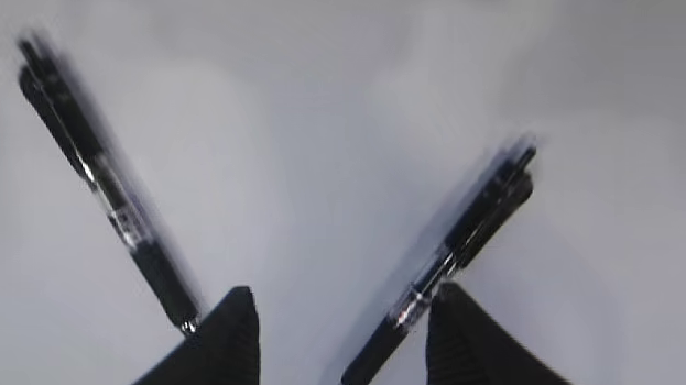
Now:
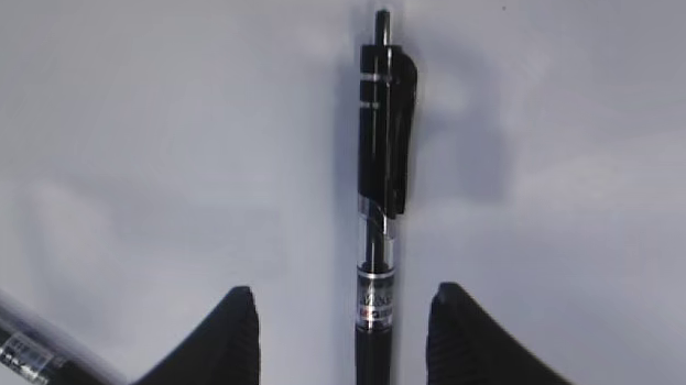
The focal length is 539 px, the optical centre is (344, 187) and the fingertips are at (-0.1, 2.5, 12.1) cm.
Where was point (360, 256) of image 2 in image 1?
[417, 278]
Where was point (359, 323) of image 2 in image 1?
[390, 318]
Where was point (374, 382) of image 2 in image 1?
[376, 358]
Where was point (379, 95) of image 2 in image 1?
[499, 195]
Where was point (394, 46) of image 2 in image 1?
[524, 173]
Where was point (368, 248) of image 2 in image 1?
[427, 276]
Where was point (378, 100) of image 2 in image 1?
[496, 198]
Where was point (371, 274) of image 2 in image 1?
[420, 294]
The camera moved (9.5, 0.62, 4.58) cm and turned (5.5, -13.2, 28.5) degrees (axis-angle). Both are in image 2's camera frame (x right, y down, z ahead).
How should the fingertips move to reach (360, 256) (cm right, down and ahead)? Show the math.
In image 1: (417, 278)
Lens distortion: small
Corrected for the turn = (417, 278) rotated by (-5.5, 13.2, -28.5) degrees = (600, 256)
Shift in x = 600 − 360 = 240 px
Pixels from centre = 600 − 344 = 256 px
Depth = (focal length × move right − pixels from centre × move ahead) ÷ shift = (539 × 9.5 − 256 × 4.58) ÷ 240 = (5120.5 − 1172.48) ÷ 240 = 3948.02 ÷ 240 = 16.5 cm
Right of the camera = (x − centre x) × depth ÷ focal length = (360 − 344) × 16.5 ÷ 539 = 0.5 cm
Down from the camera = (y − centre y) × depth ÷ focal length = (256 − 187) × 16.5 ÷ 539 = 2.1 cm
From the fingertips = (right, down, depth) − fingertips = (0.5, 2.1, 16.5) − (-0.1, 2.5, 12.1) = (0.6, -0.4, 4.4) cm
Would the fingertips close on that exact spot? no
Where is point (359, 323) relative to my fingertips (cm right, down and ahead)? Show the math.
In image 1: (390, 318)
Lens distortion: small
Corrected for the turn = (390, 318) rotated by (-5.5, 13.2, -28.5) degrees = (595, 308)
Shift in x = 595 − 359 = 236 px
Pixels from centre = 595 − 344 = 251 px
Depth = (focal length × move right − pixels from centre × move ahead) ÷ shift = (539 × 9.5 − 251 × 4.58) ÷ 236 = (5120.5 − 1149.58) ÷ 236 = 3970.92 ÷ 236 = 16.8 cm
Right of the camera = (x − centre x) × depth ÷ focal length = (359 − 344) × 16.8 ÷ 539 = 0.5 cm
Down from the camera = (y − centre y) × depth ÷ focal length = (323 − 187) × 16.8 ÷ 539 = 4.2 cm
From the fingertips = (right, down, depth) − fingertips = (0.5, 4.2, 16.8) − (-0.1, 2.5, 12.1) = (0.6, 1.7, 4.7) cm
Would the fingertips close on that exact spot? no
